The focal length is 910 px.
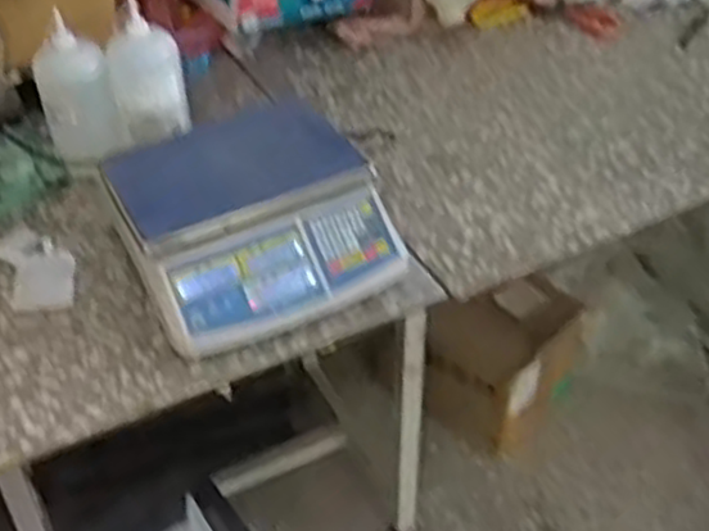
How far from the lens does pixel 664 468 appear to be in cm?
166.5

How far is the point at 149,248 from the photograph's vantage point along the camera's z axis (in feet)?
3.002

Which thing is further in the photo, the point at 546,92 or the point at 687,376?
the point at 687,376

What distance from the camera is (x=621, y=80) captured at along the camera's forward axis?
4.200 feet

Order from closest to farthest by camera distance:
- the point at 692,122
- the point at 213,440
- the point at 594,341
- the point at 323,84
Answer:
the point at 692,122
the point at 323,84
the point at 213,440
the point at 594,341

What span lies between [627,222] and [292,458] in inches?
30.88

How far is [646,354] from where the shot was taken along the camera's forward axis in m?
1.757

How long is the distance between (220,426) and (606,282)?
743 mm

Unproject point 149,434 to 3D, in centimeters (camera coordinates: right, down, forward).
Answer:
(-35.0, 28.8, 154.3)

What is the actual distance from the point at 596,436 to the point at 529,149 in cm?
70.6

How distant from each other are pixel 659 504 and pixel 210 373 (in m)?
1.004

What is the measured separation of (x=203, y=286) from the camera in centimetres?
92.8

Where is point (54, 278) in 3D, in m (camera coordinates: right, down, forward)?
(-0.351, 0.016, 1.039)

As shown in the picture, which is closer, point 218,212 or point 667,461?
point 218,212

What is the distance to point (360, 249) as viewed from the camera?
3.220ft

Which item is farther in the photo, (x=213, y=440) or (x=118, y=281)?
(x=213, y=440)

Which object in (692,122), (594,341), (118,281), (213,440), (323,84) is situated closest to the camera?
(118,281)

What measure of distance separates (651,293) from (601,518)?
42.8cm

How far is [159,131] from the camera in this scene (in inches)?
46.22

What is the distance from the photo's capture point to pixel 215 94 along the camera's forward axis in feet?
4.374

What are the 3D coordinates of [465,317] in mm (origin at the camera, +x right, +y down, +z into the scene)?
(187, 88, 1594)

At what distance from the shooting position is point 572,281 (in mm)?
1691

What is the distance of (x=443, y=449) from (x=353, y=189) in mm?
810
